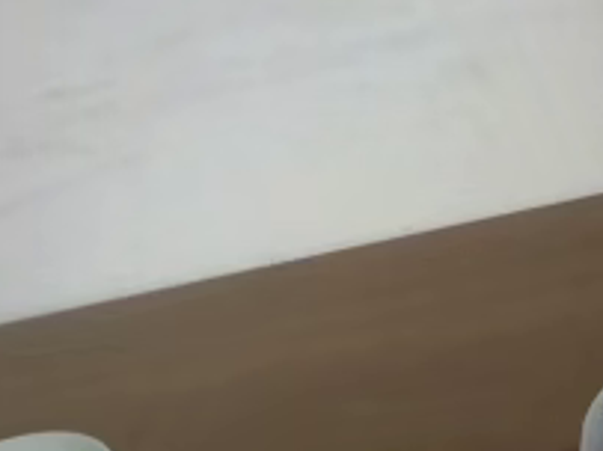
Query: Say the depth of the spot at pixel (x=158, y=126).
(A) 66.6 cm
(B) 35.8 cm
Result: A
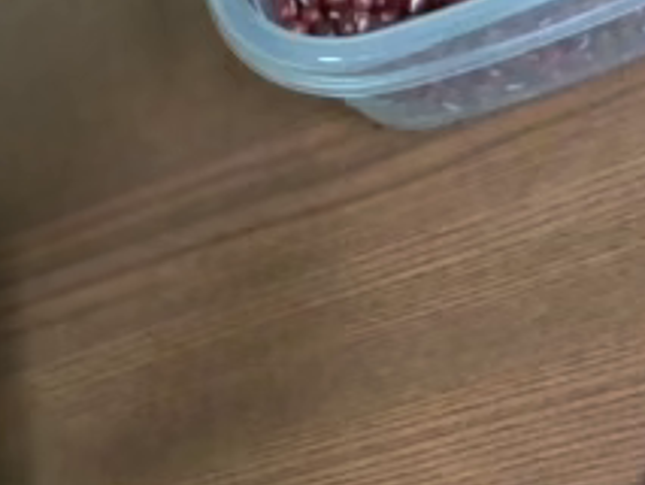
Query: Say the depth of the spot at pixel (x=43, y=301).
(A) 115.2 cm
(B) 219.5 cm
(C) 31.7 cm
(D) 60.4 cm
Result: C
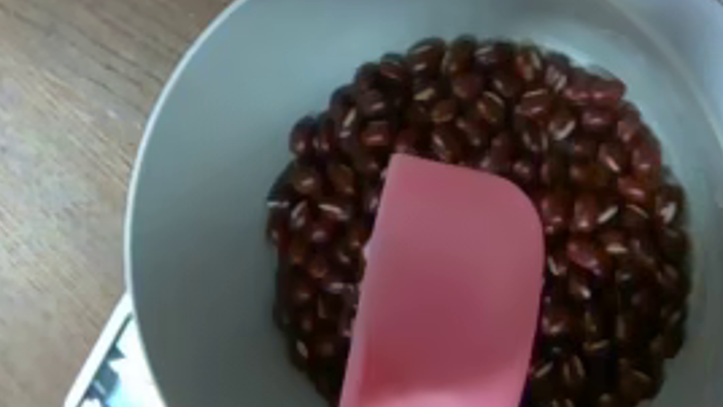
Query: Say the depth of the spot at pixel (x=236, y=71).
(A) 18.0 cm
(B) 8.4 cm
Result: A
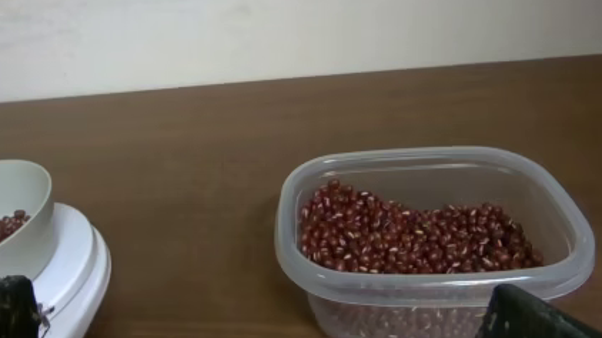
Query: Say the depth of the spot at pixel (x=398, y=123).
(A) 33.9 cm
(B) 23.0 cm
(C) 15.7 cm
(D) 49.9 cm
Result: D
